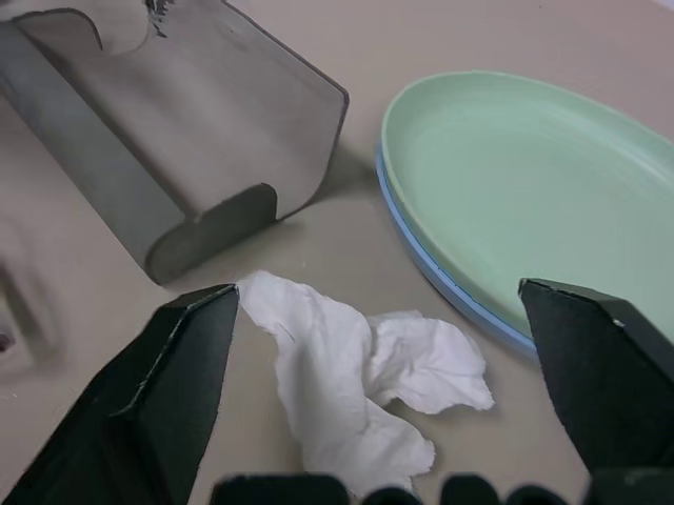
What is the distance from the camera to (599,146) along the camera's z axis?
0.819 ft

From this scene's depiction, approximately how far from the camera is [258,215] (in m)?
0.169

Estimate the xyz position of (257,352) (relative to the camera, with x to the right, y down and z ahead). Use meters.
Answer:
(-0.027, 0.036, 0.147)

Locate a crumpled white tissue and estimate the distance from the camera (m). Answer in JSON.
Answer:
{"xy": [358, 368], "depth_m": 0.122}

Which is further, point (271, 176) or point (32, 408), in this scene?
point (271, 176)

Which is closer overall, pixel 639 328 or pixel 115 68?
pixel 639 328

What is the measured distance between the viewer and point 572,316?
0.081 meters

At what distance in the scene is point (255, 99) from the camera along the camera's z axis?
0.199 meters

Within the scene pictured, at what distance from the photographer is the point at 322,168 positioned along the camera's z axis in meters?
0.186

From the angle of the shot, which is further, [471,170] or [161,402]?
[471,170]

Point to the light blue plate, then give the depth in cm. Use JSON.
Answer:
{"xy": [444, 281], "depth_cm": 15.3}

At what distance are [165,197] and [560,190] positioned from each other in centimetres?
20.5

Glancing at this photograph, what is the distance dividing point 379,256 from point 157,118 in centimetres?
12.7

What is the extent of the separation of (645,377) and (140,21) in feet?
0.943

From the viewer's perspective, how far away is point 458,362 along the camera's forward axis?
0.444 ft

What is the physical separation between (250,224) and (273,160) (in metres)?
0.044

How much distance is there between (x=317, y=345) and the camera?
128 mm

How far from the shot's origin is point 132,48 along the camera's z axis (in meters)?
0.229

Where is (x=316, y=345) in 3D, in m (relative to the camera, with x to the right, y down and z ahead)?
(-0.005, 0.029, 0.129)
